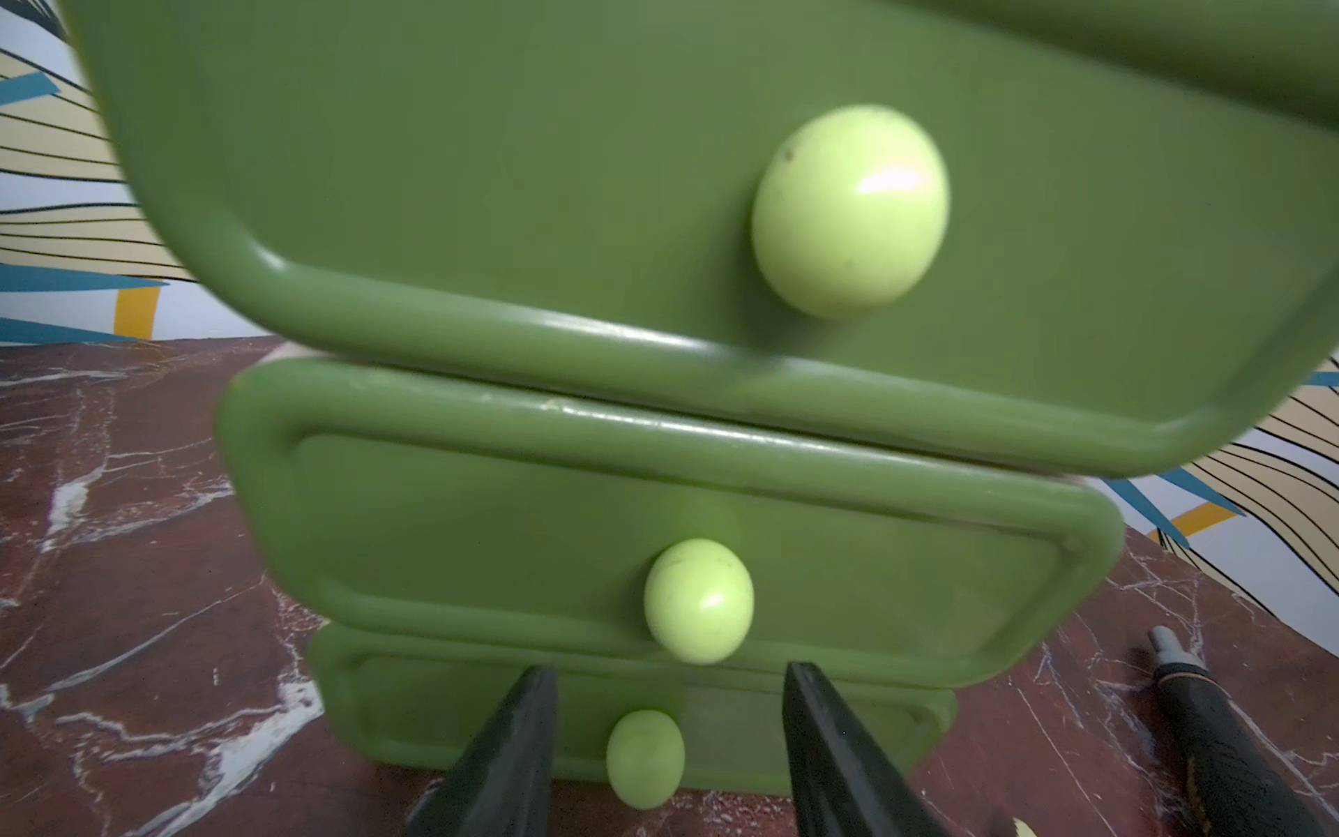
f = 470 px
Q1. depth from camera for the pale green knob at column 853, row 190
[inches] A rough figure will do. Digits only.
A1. 2

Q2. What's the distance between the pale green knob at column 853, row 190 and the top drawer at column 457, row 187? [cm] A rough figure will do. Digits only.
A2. 5

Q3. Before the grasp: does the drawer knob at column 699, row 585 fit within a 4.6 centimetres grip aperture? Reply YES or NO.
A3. YES

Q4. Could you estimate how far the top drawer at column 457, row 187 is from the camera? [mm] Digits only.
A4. 64

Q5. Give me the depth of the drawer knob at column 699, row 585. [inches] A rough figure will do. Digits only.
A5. 4

